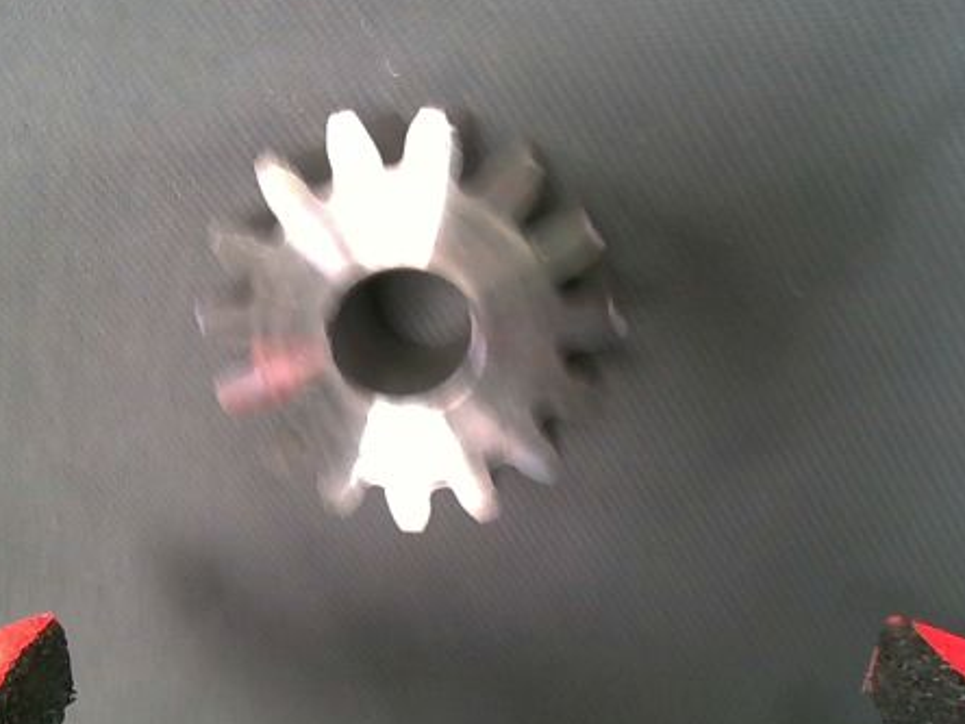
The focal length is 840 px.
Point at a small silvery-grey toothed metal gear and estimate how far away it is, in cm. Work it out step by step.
Position in the image: (405, 409)
Endpoints: (228, 232), (583, 402)
Size in the image = sqrt((583 - 228)^2 + (402 - 232)^2) = 394 px
Actual size ≈ 3.9 cm
Distance = focal length * actual size / size in the image = 840 * 3.9 / 394 = 8.3 cm
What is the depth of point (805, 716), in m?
0.120
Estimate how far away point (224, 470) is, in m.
0.118
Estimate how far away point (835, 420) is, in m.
0.103
